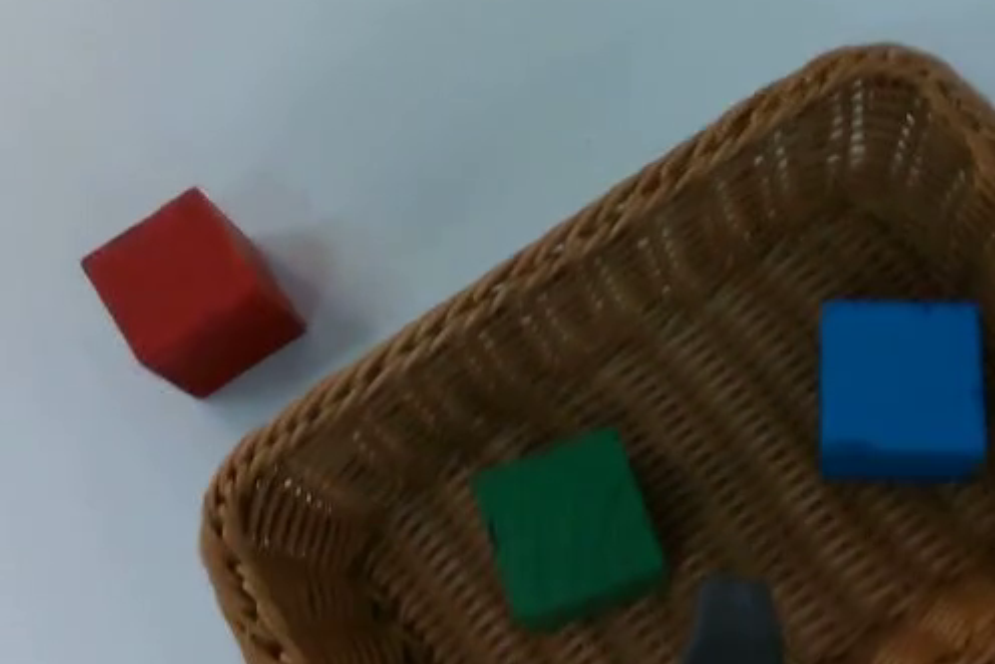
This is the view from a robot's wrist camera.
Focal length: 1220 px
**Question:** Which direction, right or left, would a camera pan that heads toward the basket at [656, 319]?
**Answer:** right

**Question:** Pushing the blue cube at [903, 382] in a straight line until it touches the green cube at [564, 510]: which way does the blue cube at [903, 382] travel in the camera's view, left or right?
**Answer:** left

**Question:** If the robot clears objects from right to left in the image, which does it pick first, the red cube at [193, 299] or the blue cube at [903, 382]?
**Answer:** the blue cube

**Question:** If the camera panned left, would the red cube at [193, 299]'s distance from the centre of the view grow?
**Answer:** no

